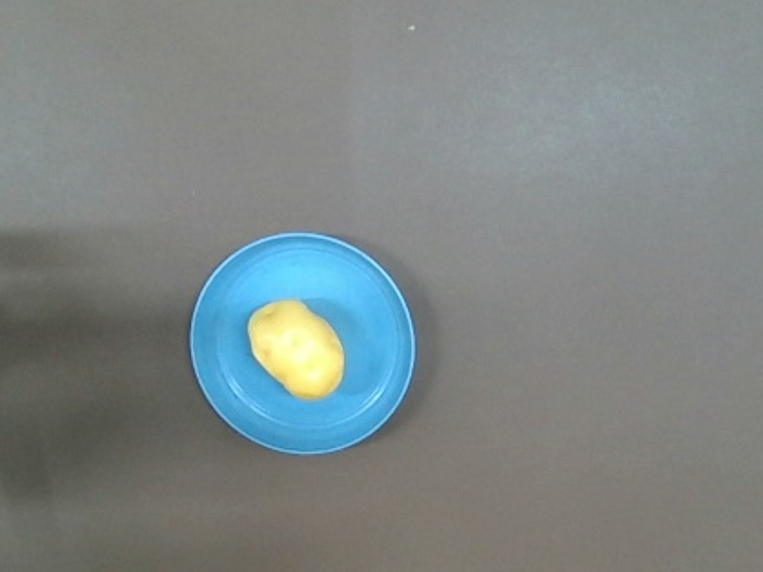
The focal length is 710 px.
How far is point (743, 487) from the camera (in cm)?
64.4
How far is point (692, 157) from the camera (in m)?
0.588
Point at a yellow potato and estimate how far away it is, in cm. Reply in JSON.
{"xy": [297, 348], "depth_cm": 57.2}
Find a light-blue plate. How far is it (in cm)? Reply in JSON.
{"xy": [319, 268], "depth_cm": 61.3}
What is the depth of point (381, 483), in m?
0.658
